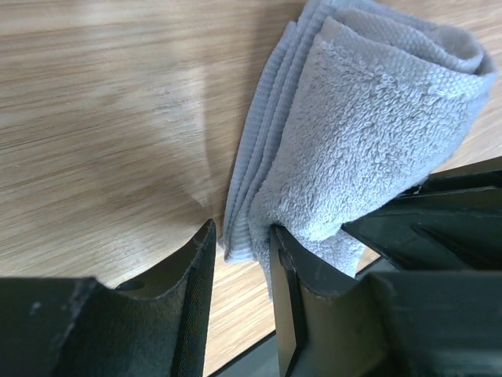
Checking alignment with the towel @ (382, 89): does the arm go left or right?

Right

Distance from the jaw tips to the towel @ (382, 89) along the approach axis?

0.6 cm

